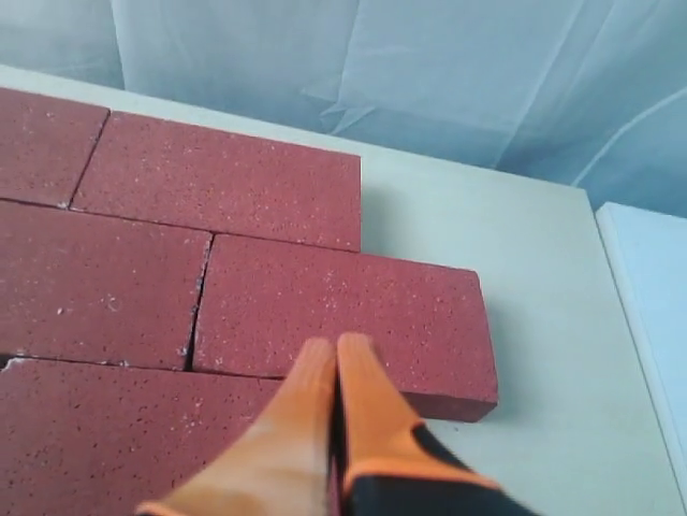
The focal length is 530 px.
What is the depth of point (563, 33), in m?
0.521
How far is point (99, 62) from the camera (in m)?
0.593
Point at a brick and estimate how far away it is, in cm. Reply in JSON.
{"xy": [158, 171], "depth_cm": 45.6}
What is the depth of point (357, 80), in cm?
58.3
